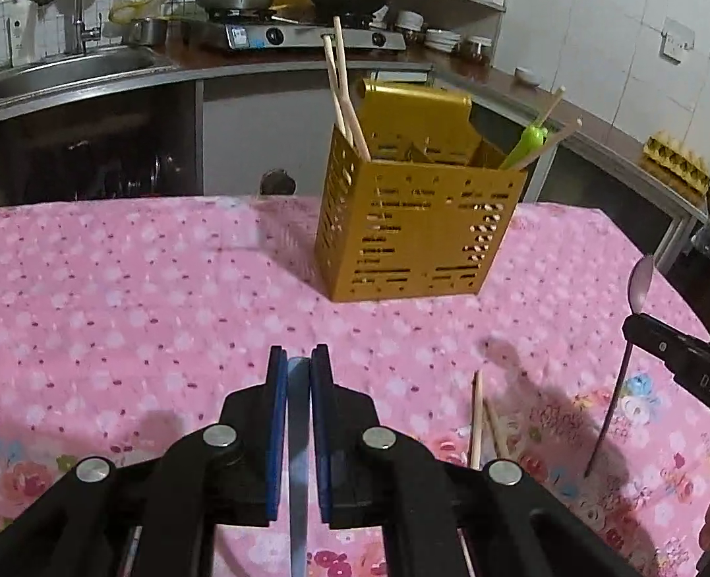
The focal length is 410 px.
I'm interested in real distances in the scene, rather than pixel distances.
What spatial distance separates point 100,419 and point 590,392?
0.380 meters

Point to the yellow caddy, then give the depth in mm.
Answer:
[417,235], 311 mm

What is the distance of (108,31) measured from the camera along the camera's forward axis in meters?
0.926

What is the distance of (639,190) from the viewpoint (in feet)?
3.122

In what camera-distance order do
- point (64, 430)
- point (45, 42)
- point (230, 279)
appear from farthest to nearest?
point (45, 42) → point (230, 279) → point (64, 430)

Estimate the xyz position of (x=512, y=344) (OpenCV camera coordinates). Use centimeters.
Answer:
(13.8, 5.0, 33.6)

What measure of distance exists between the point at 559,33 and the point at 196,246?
179.6 cm

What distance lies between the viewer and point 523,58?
1536mm

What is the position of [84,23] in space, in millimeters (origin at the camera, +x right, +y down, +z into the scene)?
(-807, -812, 843)

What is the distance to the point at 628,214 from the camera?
3.447ft

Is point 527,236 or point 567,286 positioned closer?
point 567,286

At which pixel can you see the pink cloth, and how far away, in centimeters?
(68,314), 26.0 centimeters

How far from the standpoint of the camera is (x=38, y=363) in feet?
0.730

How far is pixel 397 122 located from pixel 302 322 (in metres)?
0.180

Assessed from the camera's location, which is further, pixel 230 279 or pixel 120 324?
pixel 230 279

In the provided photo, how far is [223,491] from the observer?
0.066 meters

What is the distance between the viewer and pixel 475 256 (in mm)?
348

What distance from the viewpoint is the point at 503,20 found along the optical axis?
59.35 inches

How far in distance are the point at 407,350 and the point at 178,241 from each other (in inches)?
8.88
